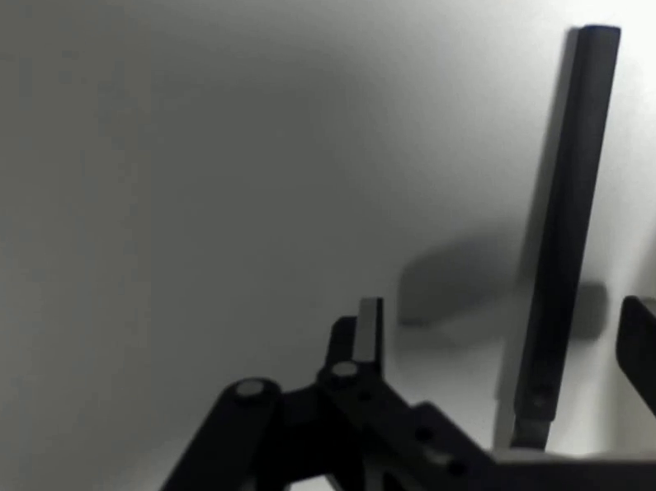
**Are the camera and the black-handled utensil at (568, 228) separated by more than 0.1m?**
yes

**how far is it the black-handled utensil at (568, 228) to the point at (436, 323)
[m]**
0.047

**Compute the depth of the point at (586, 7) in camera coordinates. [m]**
0.139

